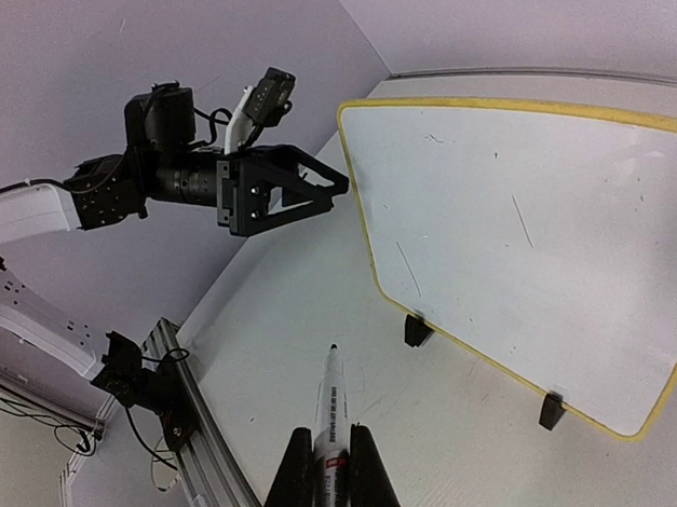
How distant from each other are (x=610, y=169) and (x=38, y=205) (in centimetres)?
46.9

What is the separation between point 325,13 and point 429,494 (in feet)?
2.74

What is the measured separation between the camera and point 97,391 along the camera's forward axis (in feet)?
2.12

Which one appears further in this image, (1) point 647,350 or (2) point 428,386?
(2) point 428,386

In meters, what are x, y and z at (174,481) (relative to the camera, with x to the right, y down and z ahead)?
(-0.240, 0.336, 0.440)

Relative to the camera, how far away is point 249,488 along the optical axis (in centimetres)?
37.5

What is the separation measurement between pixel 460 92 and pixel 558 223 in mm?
481

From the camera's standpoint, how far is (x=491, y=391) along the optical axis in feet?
0.96

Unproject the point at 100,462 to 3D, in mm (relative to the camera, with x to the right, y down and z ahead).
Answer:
(-494, 437, 582)

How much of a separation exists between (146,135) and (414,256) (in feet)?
0.89

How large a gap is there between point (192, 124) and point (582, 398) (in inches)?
16.05

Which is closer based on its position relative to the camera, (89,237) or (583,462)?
(583,462)

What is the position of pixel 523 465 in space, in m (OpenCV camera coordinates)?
(0.148, 0.169, 0.239)

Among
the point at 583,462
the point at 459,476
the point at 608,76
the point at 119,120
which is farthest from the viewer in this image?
the point at 119,120

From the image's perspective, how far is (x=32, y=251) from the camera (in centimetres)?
50.4

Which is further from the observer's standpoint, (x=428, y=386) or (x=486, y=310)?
(x=428, y=386)

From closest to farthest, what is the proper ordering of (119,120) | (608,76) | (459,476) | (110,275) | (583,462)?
(583,462), (459,476), (608,76), (119,120), (110,275)

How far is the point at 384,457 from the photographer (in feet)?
1.03

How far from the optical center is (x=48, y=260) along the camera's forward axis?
525 mm

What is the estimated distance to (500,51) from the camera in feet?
1.79

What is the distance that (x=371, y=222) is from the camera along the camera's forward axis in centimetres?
34.9

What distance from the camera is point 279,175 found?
294 millimetres

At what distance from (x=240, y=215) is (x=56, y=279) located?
19.68 inches
